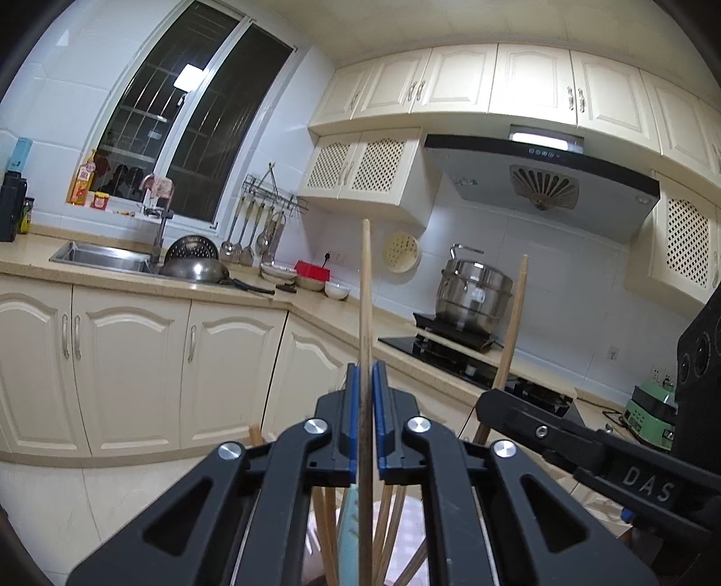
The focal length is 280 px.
What's the 3D distance point [196, 137] to point [199, 187]? (Unit: inches) Tell me briefly.
=> Measured in 3D, the distance from point [196, 137] to point [199, 187] is 11.5 in.
In this picture, how far from the camera is point [179, 196]? (Unit: inches) Tell me briefly.
=> From the viewpoint of this photo, point [179, 196] is 45.3 in away.
I'd like to know how much farther point [199, 187] is than point [427, 84] from where the camera is. (Unit: inches) Tell me briefly.
=> Relative to the camera, point [199, 187] is deeper than point [427, 84] by 8.6 in.
Range to point [350, 200]? (Unit: inches) Tell me briefly.
=> The camera is separated from point [350, 200] by 54.5 in.
Camera-to-point [196, 137] range? (Unit: inches) Tell me briefly.
=> Point [196, 137] has a depth from the camera of 42.8 in.
